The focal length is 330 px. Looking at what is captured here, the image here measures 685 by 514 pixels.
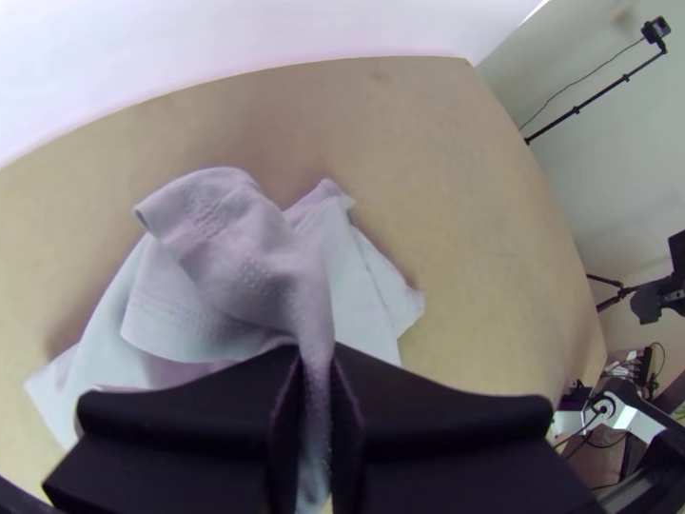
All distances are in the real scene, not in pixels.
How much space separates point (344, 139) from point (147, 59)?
239mm

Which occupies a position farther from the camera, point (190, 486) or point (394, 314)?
point (394, 314)

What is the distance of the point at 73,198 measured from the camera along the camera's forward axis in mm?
222

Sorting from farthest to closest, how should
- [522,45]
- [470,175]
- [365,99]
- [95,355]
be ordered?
[522,45], [470,175], [365,99], [95,355]

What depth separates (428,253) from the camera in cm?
37.9

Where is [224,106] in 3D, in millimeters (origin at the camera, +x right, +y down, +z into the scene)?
(-125, -164, 312)

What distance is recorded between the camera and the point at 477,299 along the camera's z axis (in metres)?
0.398

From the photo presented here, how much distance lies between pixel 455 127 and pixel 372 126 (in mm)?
169

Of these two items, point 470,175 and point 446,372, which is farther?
point 470,175

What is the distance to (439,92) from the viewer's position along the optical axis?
487 millimetres

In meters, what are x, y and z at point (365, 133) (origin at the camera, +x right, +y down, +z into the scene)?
(0.030, -0.151, 0.385)

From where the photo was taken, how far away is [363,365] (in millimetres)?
72

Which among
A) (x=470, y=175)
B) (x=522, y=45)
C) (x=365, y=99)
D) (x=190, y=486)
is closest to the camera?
(x=190, y=486)

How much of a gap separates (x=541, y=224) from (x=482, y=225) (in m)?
0.190

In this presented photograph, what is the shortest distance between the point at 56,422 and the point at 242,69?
1.358 feet

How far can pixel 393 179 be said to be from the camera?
38.3cm

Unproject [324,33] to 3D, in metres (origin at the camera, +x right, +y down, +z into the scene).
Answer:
(-0.017, -0.300, 0.368)

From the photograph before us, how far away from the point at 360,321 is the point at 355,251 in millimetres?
70

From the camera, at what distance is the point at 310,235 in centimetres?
29.3

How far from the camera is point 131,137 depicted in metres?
0.260

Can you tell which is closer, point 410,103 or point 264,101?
point 264,101

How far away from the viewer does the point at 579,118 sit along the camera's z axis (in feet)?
3.882

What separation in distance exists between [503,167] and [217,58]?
474 mm
